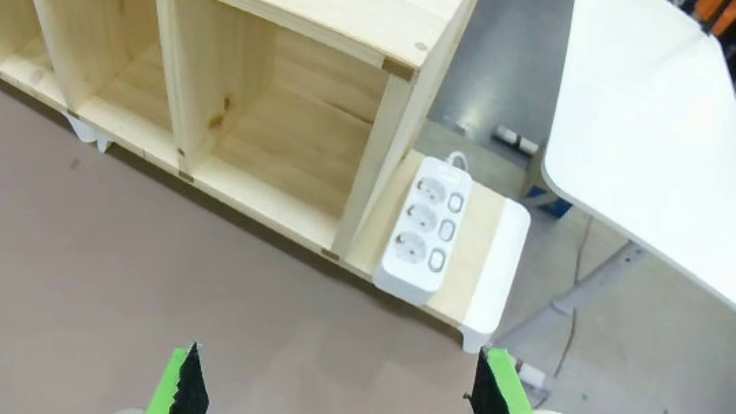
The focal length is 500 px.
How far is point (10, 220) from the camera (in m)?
0.565
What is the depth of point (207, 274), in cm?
57.4
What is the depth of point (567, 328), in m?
1.656
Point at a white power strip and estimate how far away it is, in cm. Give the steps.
Location: (427, 222)
Edges: (397, 219), (453, 243)
Apparent size = √((453 - 397)² + (243 - 219)²) = 61 px
Physical size ≈ 6.8 cm
Distance = focal length · physical size / apparent size = 500 · 6.8 / 61 = 55.7 cm
